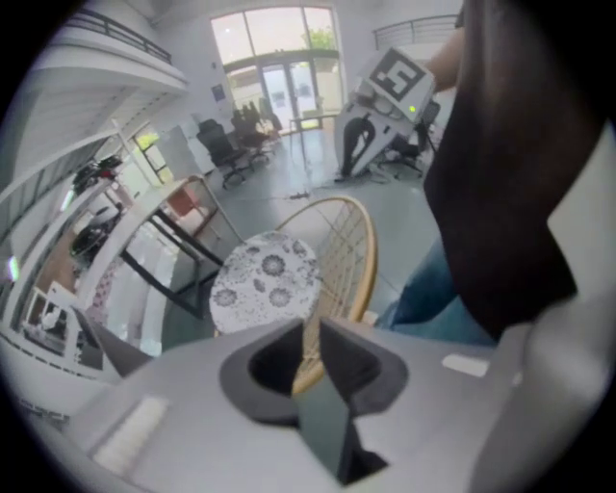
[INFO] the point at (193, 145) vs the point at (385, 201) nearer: point at (385, 201)
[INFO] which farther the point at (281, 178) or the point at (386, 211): point at (281, 178)
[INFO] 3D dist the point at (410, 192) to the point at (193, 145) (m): 5.0
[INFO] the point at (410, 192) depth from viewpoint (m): 1.4
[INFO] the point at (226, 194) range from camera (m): 2.1
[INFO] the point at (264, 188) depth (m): 2.0
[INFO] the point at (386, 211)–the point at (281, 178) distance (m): 1.6
